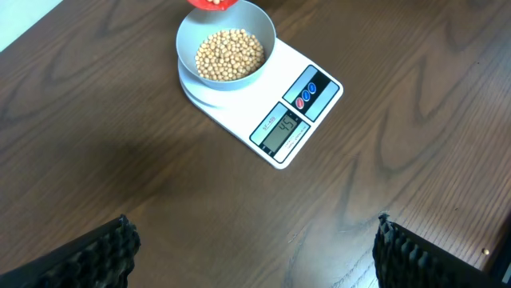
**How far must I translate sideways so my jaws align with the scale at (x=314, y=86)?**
7.9 cm right

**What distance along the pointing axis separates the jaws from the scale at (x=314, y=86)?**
28.8 cm

